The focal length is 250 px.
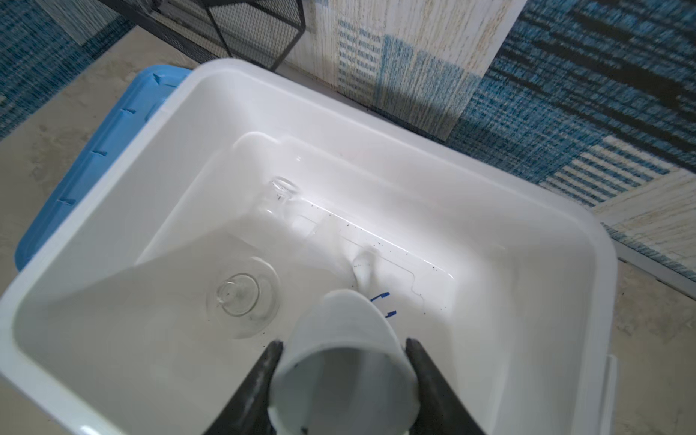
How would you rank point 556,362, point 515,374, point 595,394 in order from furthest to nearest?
point 515,374
point 556,362
point 595,394

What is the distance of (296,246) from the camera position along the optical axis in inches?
13.11

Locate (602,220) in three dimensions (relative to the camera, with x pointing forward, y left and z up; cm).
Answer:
(35.2, -34.8, -0.4)

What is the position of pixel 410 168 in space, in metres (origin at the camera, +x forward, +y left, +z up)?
(0.201, -0.049, 0.036)

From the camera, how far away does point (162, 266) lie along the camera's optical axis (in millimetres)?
217

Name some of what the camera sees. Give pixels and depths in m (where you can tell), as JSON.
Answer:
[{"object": "open bin", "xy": [416, 148], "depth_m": 0.184}, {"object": "white mortar", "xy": [338, 385]}]

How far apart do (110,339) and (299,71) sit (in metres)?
0.424

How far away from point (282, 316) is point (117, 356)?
15.1cm

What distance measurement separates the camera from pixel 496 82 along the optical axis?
0.290 m

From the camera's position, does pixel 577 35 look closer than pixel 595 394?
No

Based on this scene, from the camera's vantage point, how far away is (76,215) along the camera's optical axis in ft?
0.533

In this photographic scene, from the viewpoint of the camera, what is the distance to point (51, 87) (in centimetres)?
45.5

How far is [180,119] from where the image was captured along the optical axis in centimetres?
19.1

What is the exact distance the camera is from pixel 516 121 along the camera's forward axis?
0.312m

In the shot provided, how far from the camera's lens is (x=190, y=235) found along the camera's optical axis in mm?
237

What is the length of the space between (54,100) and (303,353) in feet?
2.025

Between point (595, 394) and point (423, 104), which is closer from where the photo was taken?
point (595, 394)

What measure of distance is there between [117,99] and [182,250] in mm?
355
